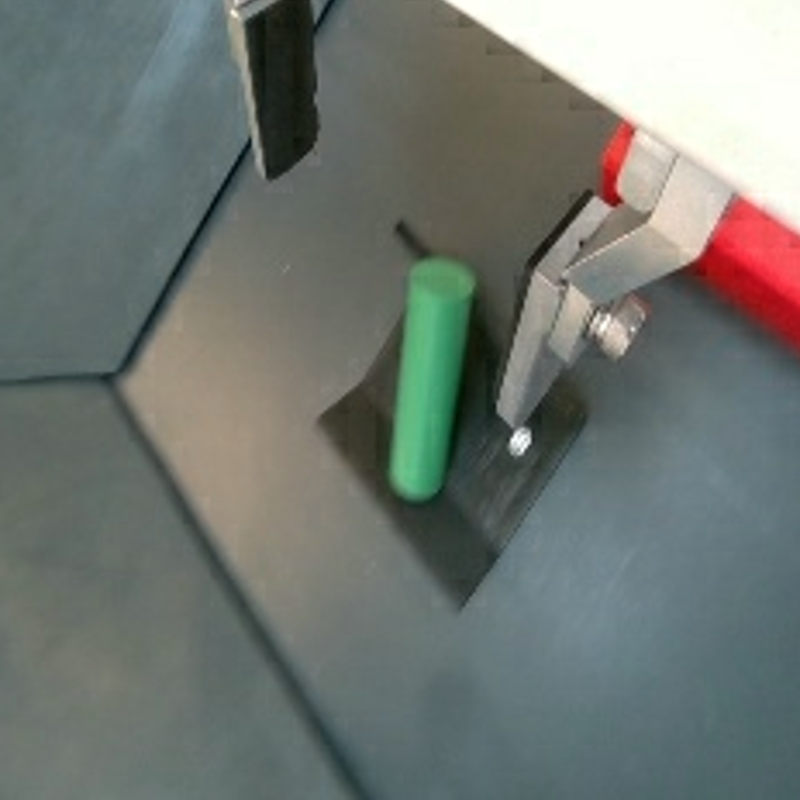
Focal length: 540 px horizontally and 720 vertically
Compared with the dark fixture, does the smooth green peg have more room between it and the photo's top edge?
Answer:
No
Reading the image from its top edge downward, does the dark fixture come after the smooth green peg?
Answer:
Yes
